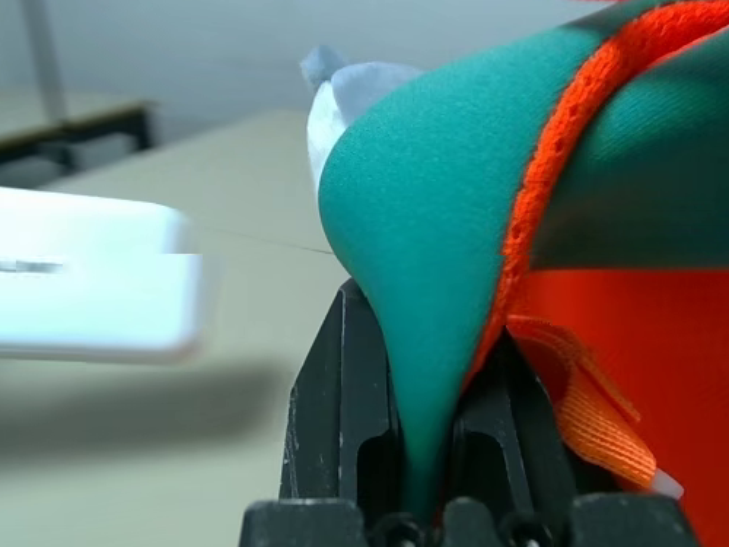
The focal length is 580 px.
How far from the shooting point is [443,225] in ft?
0.26

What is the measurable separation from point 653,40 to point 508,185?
0.03m

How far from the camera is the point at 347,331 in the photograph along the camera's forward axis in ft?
0.32

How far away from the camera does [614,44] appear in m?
0.07

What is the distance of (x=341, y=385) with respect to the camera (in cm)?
8.6

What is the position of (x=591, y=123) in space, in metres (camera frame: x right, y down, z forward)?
(0.030, -0.020, 0.075)

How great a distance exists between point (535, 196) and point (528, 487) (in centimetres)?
3.8

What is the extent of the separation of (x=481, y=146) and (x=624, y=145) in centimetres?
1.9

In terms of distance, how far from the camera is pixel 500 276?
77mm

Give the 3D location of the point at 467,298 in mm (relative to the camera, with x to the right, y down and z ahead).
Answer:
(14, 3, 79)

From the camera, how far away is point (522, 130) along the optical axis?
0.07 meters

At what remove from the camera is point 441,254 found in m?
0.08

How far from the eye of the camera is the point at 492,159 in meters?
0.07

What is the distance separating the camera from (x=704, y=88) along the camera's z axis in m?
0.07

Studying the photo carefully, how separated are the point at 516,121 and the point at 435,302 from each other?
2.7 cm

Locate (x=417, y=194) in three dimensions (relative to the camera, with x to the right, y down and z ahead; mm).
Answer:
(7, -11, 79)
